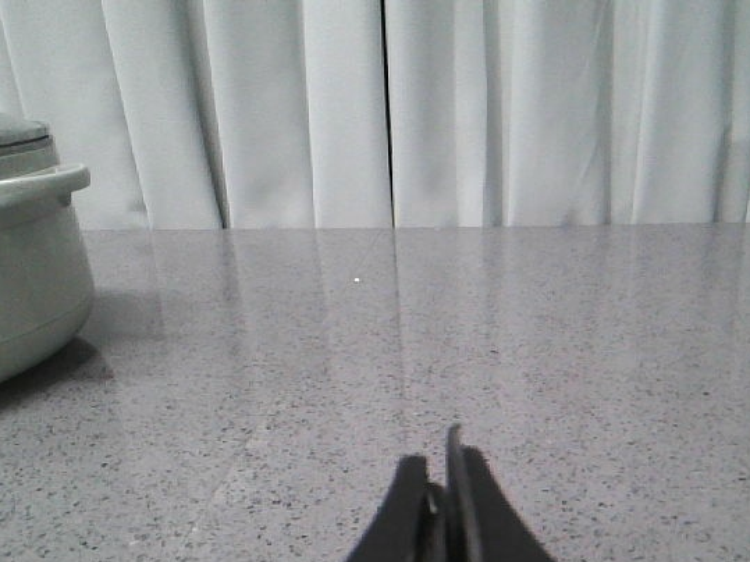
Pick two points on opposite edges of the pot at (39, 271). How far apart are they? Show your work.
Actual size ~ 14.2 cm
Edges: (41, 123), (41, 359)
Size in the image = 359 - 123 = 236 px
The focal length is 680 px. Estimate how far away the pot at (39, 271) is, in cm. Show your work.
Depth = focal length * actual size / size in the image = 680 * 14.2 / 236 = 40.9 cm
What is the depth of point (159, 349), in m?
0.460
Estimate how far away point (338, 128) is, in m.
0.745
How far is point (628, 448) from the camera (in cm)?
32.6
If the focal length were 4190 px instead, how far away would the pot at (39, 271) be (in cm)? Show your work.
Depth = focal length * actual size / size in the image = 4190 * 14.2 / 236 = 252.1 cm
